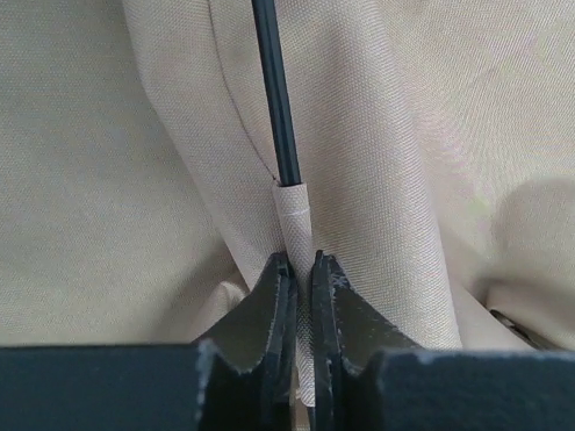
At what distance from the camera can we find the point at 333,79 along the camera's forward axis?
131 mm

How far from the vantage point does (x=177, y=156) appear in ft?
0.559

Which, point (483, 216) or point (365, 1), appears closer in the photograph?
point (365, 1)

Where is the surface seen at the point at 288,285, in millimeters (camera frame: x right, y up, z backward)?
(0, -17, -113)

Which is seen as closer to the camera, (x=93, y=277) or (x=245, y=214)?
(x=245, y=214)

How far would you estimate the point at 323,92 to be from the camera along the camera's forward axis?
5.23 inches

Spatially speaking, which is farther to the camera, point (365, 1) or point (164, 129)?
point (164, 129)

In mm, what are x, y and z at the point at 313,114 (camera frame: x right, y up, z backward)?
(8, 30, -136)

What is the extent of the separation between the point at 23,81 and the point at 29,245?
56mm

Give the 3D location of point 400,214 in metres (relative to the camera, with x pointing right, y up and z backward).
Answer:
(0.033, 0.000, -0.131)

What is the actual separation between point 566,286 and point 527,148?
71 mm

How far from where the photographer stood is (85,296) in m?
0.176

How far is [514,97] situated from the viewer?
17.5cm

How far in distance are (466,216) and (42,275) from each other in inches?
7.08

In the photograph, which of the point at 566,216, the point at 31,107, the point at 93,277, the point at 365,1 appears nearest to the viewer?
the point at 365,1

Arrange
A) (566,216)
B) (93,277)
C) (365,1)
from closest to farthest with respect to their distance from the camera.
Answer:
(365,1)
(93,277)
(566,216)

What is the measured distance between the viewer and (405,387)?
1.22 inches

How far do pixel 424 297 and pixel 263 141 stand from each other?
0.220 ft

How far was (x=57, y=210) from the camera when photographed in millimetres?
162

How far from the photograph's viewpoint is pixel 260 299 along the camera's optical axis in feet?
0.333

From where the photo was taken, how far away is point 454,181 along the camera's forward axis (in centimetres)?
20.0

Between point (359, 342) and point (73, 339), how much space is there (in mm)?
142

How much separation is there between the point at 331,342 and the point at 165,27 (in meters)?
0.099
